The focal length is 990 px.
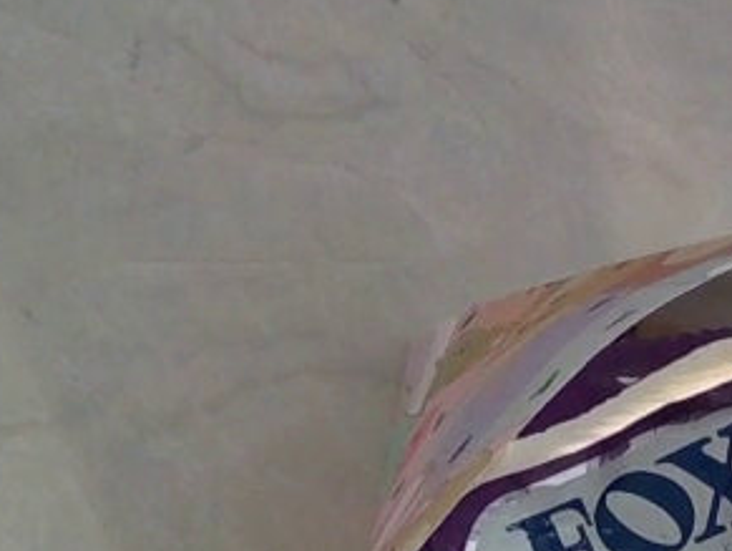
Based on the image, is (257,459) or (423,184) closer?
(257,459)

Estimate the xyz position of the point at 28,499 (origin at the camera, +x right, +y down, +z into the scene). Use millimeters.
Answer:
(-114, 77, 355)

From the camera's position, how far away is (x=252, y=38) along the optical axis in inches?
16.22

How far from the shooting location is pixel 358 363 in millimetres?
393

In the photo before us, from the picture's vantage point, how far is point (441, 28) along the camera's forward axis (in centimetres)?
43.4

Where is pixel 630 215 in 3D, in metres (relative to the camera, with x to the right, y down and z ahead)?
(0.120, -0.027, 0.437)

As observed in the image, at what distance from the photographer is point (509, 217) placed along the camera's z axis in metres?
0.423

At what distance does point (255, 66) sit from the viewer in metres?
0.410

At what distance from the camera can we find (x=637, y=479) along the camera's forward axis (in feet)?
0.665

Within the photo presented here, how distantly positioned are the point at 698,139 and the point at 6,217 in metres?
0.301

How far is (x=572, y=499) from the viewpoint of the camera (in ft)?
0.678

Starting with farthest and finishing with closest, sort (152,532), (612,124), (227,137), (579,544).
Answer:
(612,124) > (227,137) > (152,532) > (579,544)

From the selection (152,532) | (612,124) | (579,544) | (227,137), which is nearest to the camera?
(579,544)

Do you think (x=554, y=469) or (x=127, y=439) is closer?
(x=554, y=469)

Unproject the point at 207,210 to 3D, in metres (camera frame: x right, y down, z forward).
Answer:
(-0.060, -0.025, 0.392)

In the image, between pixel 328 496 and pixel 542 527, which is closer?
pixel 542 527

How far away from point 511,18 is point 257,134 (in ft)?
0.430

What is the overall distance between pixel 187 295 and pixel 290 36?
0.385 ft

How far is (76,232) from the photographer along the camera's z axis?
0.378 meters

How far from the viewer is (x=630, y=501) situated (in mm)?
203

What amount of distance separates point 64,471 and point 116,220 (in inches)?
3.66

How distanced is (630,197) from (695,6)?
112 millimetres

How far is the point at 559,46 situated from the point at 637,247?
0.100m
